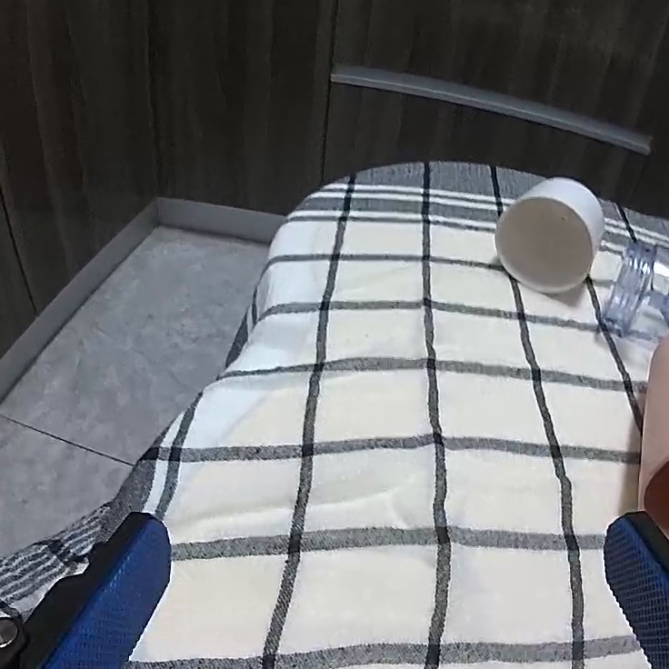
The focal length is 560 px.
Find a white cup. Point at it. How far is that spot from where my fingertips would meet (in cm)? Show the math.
Where the fingertips would meet: pixel (387, 508), depth: about 13.1 cm
White cup: pixel (547, 235), depth: about 35.3 cm
Ahead = object depth - fingertip depth = 35.3 - 13.1 = 22.2 cm
Right of the fingertips: about 10.5 cm
Down from the fingertips: about -11.9 cm
Straight-line distance = sqrt(ahead^2 + right^2 + down^2) = sqrt(22.2^2 + 10.5^2 + (-11.9)^2) = 27.3 cm
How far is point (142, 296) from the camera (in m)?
1.063
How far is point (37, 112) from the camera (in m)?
0.695
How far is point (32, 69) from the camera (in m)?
0.641
